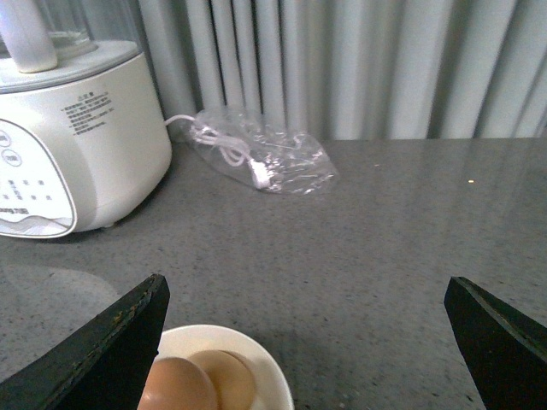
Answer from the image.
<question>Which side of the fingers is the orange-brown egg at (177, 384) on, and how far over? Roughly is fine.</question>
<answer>Left 2 in</answer>
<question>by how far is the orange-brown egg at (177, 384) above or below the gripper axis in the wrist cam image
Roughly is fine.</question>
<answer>Down 3 in</answer>
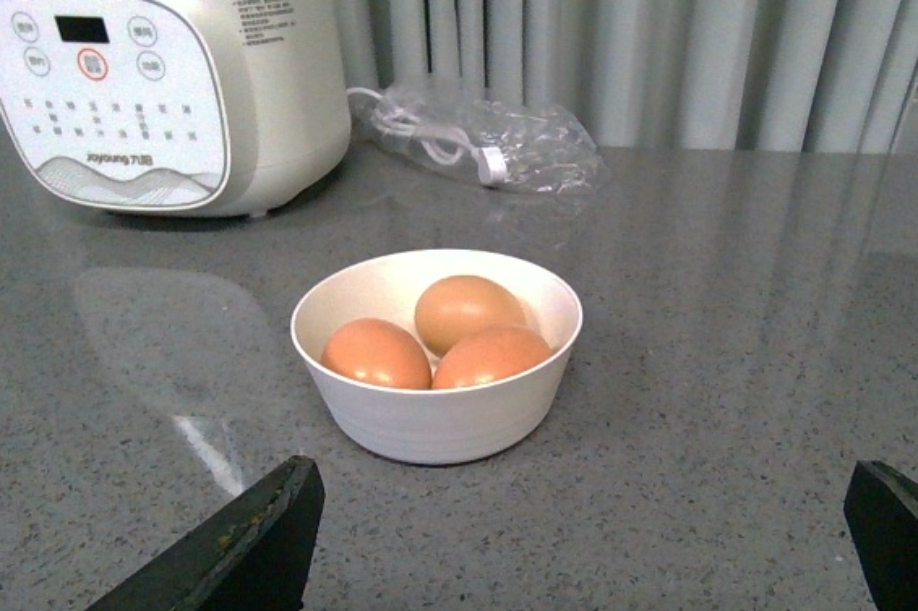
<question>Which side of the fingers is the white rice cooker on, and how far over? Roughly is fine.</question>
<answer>Left 9 in</answer>
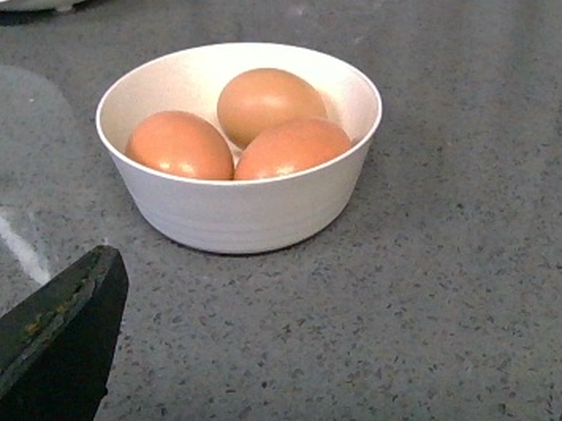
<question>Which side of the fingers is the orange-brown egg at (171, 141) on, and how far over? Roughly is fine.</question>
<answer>Left 3 in</answer>
